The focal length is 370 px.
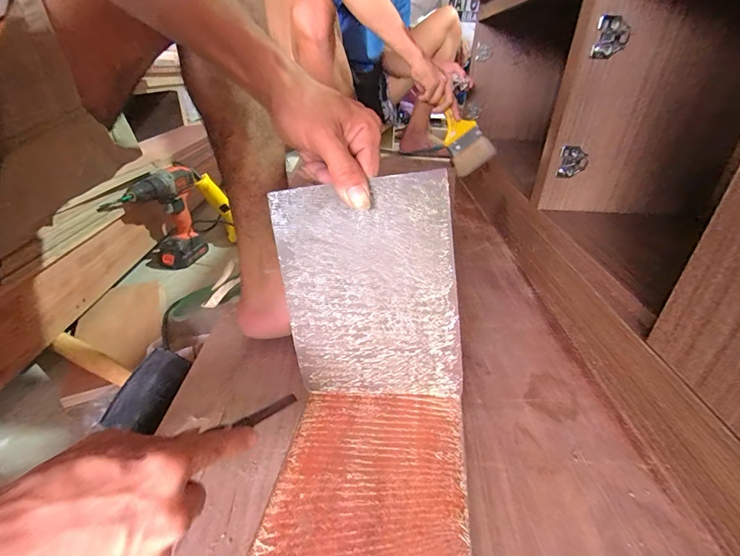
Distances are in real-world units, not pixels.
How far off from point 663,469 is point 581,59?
0.549 meters

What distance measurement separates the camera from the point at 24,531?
168 mm

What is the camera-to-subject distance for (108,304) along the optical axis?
725mm

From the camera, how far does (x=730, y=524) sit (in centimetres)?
27.9

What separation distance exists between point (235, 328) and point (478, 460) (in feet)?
1.277

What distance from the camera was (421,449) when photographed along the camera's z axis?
33.3 centimetres

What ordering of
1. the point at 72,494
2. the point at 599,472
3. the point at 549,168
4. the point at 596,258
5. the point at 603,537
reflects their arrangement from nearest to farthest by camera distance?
the point at 72,494 → the point at 603,537 → the point at 599,472 → the point at 596,258 → the point at 549,168

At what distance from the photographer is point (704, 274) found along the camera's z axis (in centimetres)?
31.0

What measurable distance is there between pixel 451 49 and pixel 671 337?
129.2 cm

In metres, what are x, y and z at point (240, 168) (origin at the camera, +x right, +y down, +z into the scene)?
(-0.146, -0.124, 0.416)

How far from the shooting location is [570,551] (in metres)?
0.285

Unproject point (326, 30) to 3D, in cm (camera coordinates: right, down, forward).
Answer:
(-10.3, -59.2, 88.0)

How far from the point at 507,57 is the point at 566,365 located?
1090 millimetres

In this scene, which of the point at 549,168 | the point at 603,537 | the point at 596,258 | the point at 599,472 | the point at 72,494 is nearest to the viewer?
the point at 72,494

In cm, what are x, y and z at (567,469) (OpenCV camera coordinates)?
(18.3, 17.8, 34.1)

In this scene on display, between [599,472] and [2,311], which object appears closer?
[599,472]

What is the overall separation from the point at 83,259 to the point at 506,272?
76.3 cm

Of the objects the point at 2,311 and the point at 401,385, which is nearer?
the point at 401,385

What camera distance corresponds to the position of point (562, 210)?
25.81 inches

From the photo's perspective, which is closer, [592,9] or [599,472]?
[599,472]

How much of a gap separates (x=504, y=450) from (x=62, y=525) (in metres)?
0.336

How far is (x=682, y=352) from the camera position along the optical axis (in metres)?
0.329

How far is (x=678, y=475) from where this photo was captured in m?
0.329
